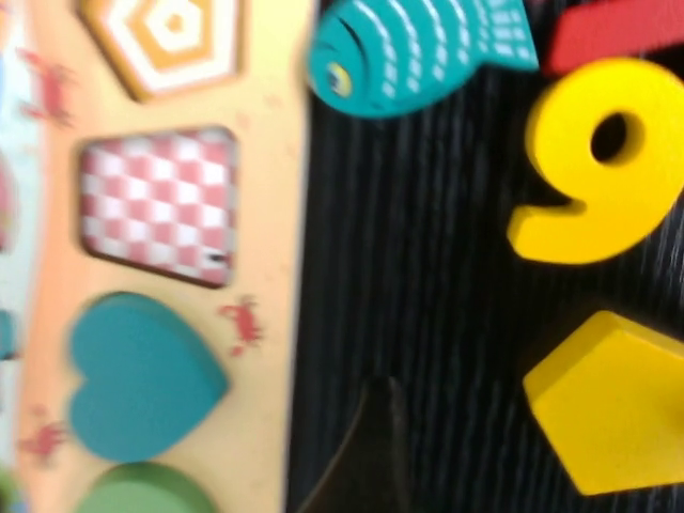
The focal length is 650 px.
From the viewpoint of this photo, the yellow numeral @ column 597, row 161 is 11.7 cm away.
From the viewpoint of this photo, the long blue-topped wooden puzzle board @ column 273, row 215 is 13.3 cm away.
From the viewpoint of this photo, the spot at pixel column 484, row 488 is 13.9 cm away.
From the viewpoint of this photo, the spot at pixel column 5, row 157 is 13.7 cm away.
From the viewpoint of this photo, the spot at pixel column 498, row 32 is 11.2 cm away.
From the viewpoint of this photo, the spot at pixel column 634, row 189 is 11.5 cm away.
